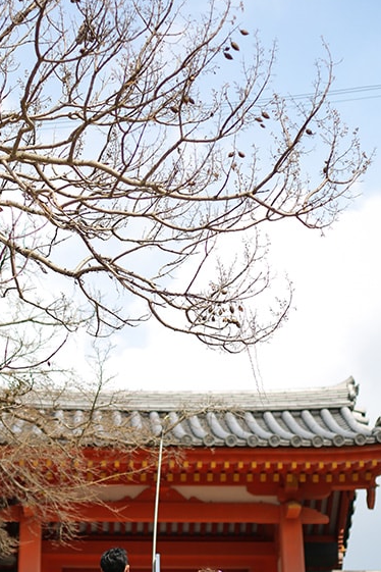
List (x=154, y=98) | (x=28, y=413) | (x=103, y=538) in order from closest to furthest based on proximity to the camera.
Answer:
1. (x=154, y=98)
2. (x=28, y=413)
3. (x=103, y=538)

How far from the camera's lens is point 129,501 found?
49.2 feet

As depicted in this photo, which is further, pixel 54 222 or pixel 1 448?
pixel 1 448

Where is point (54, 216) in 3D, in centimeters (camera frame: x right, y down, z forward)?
(-88, -45, 781)

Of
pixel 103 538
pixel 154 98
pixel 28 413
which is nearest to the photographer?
pixel 154 98

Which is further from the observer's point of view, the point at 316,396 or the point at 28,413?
the point at 316,396

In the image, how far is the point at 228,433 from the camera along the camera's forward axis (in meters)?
15.1

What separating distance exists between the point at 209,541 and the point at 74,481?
2.55 metres

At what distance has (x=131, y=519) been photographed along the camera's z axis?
14.8m

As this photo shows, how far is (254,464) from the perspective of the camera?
47.1 feet

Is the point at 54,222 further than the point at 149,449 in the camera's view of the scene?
No

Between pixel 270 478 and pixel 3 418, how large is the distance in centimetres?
389

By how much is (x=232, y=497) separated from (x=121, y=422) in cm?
167

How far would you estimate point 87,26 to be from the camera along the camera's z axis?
24.2ft

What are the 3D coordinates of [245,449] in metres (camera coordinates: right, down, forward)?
(0.64, 1.92, 14.24)

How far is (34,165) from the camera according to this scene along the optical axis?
7578 millimetres

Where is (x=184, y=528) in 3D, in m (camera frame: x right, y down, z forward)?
(-0.07, 3.16, 15.68)

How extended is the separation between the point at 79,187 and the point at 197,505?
318 inches

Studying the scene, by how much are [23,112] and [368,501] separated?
31.3 ft

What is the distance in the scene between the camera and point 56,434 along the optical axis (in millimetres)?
12814

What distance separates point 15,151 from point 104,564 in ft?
8.85

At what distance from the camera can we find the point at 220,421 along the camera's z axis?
648 inches

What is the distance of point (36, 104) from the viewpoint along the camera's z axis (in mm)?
7436
